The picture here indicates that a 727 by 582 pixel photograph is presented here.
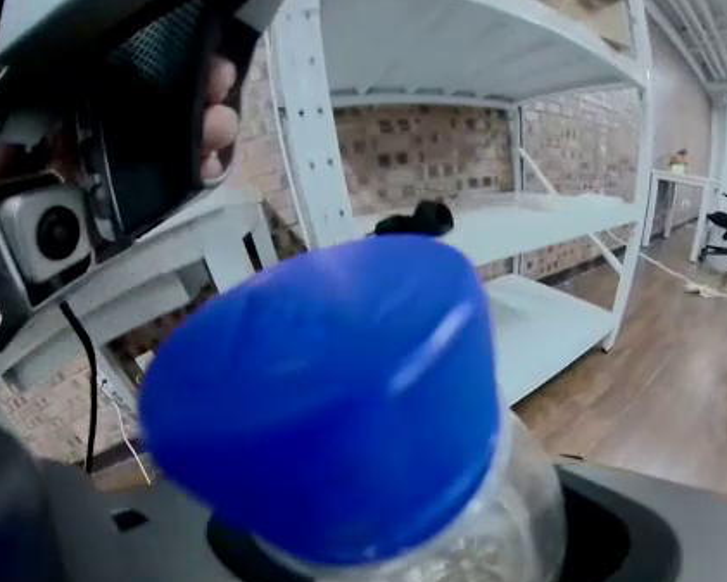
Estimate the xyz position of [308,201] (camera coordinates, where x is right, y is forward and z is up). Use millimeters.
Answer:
(-67, 314, 106)

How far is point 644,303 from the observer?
36.55 inches

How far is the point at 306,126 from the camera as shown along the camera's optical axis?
28.6 cm

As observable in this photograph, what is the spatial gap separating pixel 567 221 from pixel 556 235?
0.153 ft

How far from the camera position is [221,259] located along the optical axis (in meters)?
0.357

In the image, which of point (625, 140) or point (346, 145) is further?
point (625, 140)

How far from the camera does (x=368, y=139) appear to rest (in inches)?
35.00

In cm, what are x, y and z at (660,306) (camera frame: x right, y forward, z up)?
(163.3, 85.7, -3.4)

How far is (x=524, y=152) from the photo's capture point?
973 mm

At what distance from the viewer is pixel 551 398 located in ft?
2.264

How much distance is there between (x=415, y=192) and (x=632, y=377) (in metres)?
1.137

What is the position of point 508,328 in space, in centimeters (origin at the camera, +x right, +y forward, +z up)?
(51.0, 81.7, -13.0)

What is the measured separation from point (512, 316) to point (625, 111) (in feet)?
6.440

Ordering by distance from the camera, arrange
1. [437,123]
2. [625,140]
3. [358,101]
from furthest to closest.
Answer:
[625,140]
[437,123]
[358,101]

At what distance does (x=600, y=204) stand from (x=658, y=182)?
7.967 ft

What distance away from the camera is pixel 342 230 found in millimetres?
335

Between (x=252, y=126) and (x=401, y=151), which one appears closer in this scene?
(x=252, y=126)

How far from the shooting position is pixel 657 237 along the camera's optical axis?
1664 mm

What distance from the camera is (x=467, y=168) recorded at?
39.62 inches

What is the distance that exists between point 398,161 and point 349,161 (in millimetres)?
180

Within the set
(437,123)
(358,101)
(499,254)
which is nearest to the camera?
(499,254)

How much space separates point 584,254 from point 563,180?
0.596m

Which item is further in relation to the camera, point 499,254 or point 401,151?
point 401,151
